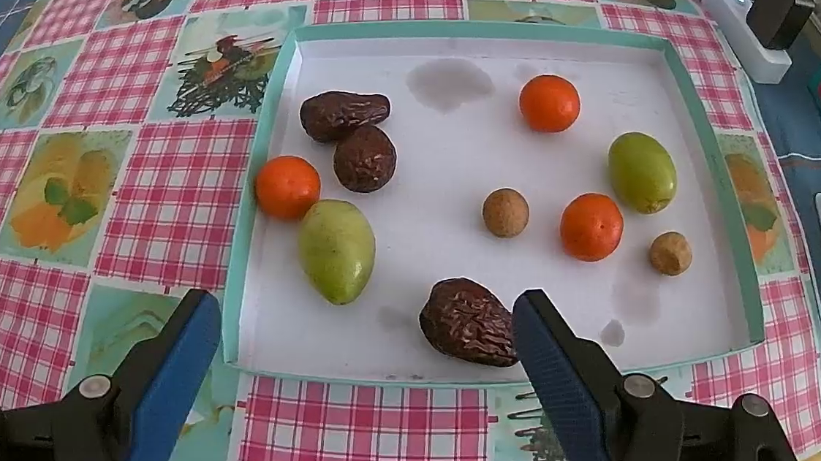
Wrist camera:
Q: Turn this photo 90° to the right: does the green mango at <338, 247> end up below or above the wrinkled dark fruit at <464, 319>?
A: above
Q: From the camera's viewpoint, should the green mango be moved right or left to close the sideways gap to the wrinkled dark fruit at <464, 319>?
A: right
